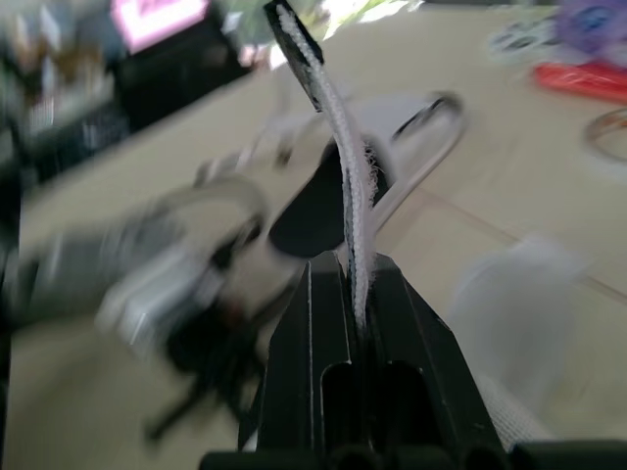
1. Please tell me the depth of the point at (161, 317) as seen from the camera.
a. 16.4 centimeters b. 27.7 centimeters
a.
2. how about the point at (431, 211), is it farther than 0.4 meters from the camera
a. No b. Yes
a.
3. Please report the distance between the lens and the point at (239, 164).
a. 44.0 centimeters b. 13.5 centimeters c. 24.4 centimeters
a.
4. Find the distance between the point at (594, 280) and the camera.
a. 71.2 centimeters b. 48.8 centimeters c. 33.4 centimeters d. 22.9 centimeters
d.
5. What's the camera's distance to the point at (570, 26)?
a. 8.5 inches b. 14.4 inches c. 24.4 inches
b.
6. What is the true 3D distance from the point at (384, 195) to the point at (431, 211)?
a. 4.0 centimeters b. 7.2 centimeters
a.
